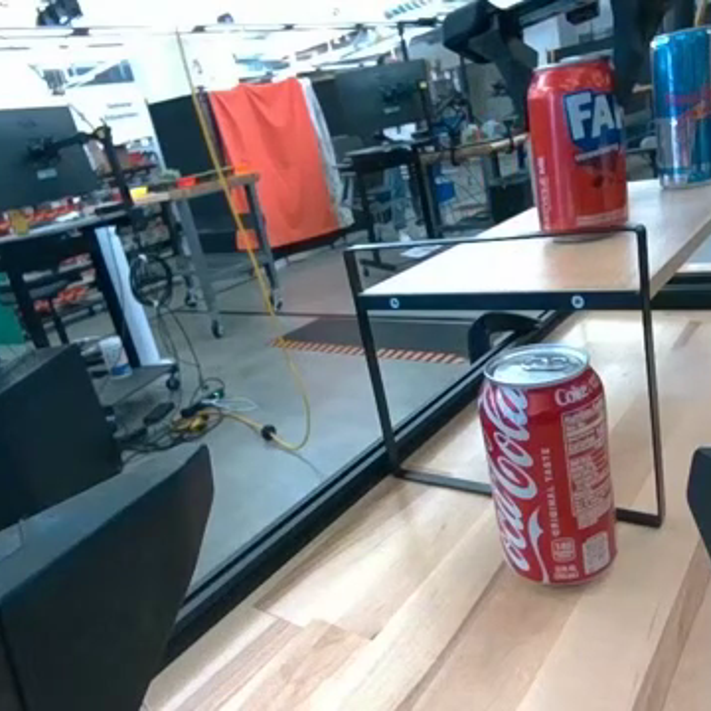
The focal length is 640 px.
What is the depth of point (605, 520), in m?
0.34
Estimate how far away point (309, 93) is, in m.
4.89
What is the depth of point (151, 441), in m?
3.02
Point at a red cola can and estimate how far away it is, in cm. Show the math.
Location: (550, 465)
Edge pixels: (536, 343), (559, 585)
Span in the image = √((559 − 536)² + (585 − 343)²) = 243 px
Actual span ≈ 13.0 cm
Depth = focal length × actual span / span in the image = 640 × 13.0 / 243 = 34.2 cm
